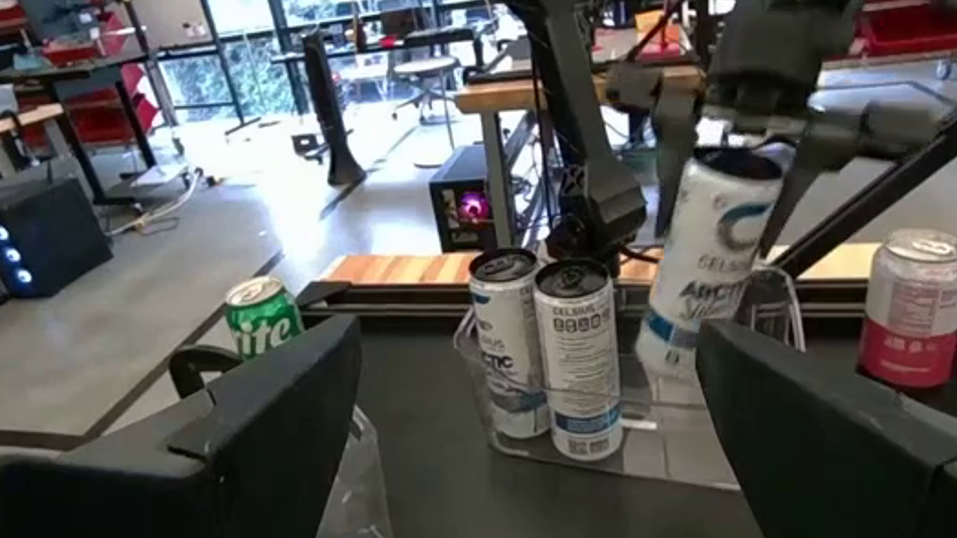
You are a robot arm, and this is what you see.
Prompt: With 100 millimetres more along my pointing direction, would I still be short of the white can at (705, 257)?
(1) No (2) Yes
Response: 2

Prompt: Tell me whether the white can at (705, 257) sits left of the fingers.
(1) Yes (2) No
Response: 2

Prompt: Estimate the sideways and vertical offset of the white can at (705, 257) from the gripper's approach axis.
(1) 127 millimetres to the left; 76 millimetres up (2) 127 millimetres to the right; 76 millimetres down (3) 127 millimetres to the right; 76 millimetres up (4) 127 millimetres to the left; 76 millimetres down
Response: 2

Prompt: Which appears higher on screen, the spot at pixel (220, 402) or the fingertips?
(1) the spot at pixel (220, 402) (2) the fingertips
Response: 2

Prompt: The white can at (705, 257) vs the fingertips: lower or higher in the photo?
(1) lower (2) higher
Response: 2

